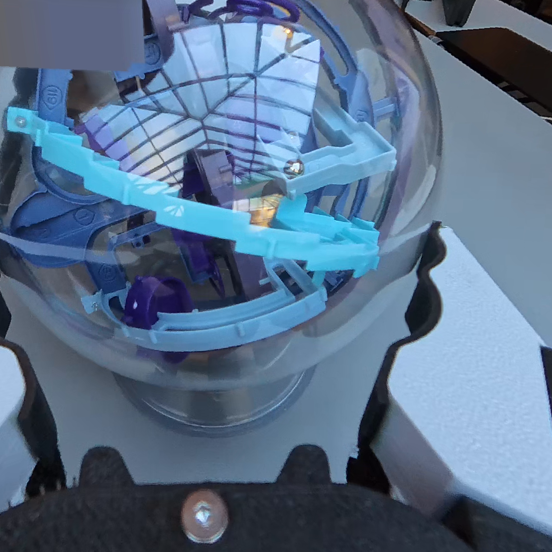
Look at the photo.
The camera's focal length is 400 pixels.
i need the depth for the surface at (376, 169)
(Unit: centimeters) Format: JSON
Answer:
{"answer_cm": 11.0}
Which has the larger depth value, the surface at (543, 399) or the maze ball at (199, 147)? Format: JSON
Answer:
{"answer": "maze ball at (199, 147)"}
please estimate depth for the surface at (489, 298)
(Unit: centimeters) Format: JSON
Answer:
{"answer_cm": 9.9}
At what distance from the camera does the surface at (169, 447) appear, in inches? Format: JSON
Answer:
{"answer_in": 7.0}
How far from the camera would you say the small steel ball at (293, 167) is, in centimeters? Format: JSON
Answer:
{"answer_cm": 10.5}
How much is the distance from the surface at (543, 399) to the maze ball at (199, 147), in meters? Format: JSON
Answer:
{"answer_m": 0.088}
